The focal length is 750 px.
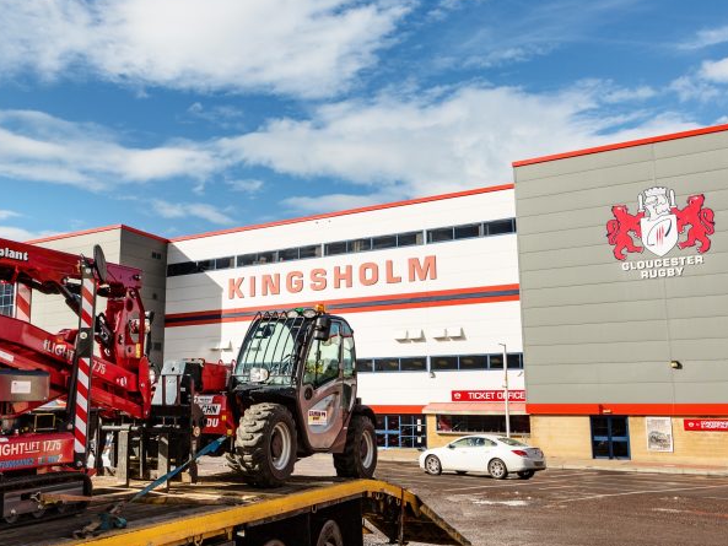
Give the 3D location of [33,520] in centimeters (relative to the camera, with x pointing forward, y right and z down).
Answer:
(563, -259, 196)

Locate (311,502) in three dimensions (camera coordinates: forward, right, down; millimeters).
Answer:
(7788, -559, 2379)

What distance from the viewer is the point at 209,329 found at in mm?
45415

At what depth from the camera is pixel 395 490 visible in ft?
33.2

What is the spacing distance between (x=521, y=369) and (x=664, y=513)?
19.4 metres

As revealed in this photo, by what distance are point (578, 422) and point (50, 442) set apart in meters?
31.5

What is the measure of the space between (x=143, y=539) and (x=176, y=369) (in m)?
3.78

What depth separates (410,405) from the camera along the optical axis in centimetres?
3942

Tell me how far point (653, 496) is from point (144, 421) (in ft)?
54.5

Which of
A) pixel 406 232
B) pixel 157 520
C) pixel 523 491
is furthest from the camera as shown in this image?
pixel 406 232

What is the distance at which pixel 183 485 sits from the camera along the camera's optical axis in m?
8.46

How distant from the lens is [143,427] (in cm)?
864

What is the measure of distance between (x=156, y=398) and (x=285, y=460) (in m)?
1.72

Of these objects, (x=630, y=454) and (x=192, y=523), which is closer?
(x=192, y=523)

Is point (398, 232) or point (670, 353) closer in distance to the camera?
point (670, 353)

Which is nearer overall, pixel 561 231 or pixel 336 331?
pixel 336 331

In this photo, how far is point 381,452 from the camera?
3930cm

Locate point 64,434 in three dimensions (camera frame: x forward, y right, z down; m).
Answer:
(6.56, -2.73, 1.48)

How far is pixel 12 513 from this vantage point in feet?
17.9

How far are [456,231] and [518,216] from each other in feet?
10.8

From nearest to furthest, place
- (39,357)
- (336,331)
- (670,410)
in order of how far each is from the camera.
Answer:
(39,357)
(336,331)
(670,410)

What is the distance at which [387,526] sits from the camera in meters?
10.4

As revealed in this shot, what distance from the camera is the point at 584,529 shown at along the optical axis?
14.7 meters
